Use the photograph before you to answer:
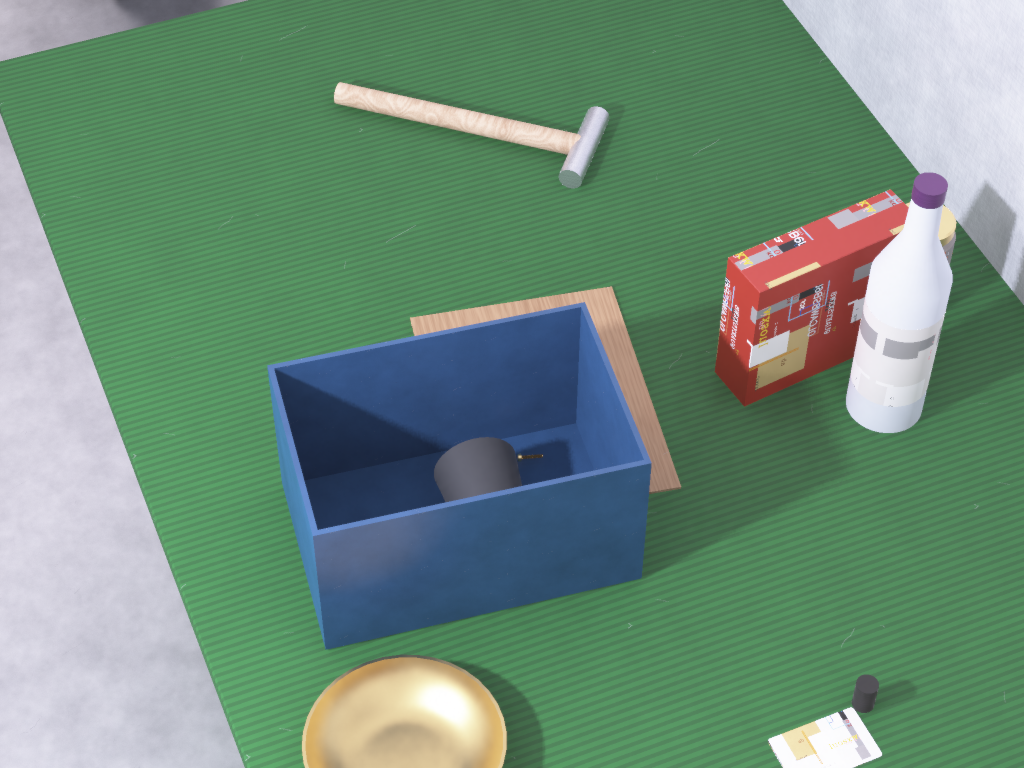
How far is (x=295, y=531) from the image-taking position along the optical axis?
1944 mm

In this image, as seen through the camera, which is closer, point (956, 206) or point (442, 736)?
point (442, 736)

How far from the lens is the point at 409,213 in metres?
2.245

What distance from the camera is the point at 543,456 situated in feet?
6.604

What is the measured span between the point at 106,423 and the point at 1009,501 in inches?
54.49

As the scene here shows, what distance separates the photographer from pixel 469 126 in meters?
2.313

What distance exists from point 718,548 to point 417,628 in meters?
0.296

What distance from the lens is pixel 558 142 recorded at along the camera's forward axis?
7.516ft

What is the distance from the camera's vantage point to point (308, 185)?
227.3cm

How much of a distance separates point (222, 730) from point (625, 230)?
2.742 feet

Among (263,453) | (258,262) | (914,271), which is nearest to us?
(914,271)

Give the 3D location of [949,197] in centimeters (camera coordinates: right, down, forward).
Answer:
(47.5, -20.3, 224.2)

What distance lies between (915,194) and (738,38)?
654mm

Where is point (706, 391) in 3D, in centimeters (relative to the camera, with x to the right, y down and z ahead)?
(19.6, 0.8, 207.7)

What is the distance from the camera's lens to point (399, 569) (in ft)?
5.929

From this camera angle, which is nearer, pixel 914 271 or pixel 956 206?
pixel 914 271

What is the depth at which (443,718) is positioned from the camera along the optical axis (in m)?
1.815
